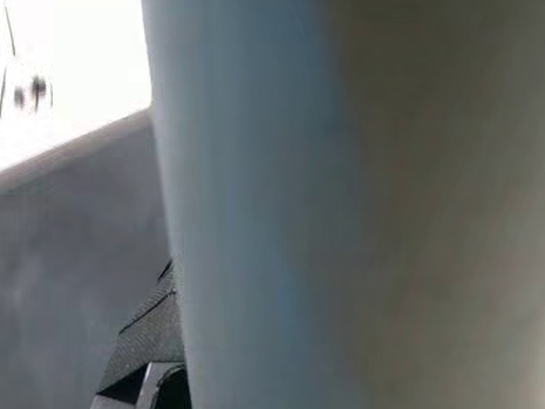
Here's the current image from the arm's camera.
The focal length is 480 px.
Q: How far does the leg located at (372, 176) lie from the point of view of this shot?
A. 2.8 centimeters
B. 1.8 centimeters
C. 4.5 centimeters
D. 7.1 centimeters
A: C
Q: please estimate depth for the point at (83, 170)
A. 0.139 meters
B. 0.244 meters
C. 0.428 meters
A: C
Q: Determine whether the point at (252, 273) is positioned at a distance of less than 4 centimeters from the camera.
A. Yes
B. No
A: B
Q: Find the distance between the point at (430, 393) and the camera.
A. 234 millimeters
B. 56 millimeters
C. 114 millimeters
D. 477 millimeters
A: B
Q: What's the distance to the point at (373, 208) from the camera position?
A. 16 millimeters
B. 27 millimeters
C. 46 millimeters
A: C
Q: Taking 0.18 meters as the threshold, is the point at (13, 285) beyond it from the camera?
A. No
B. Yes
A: B
